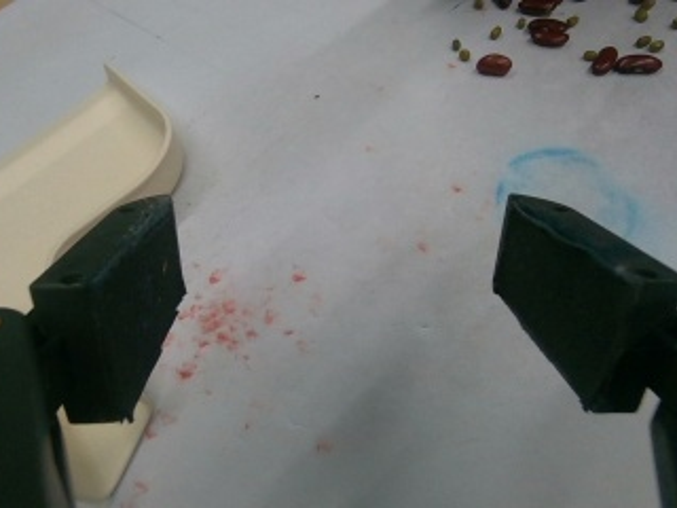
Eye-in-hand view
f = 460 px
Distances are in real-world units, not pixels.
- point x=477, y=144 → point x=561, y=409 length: 104 millimeters.
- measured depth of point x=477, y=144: 188 millimeters.
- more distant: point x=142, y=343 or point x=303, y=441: Point x=303, y=441.
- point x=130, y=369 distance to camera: 81 millimeters.
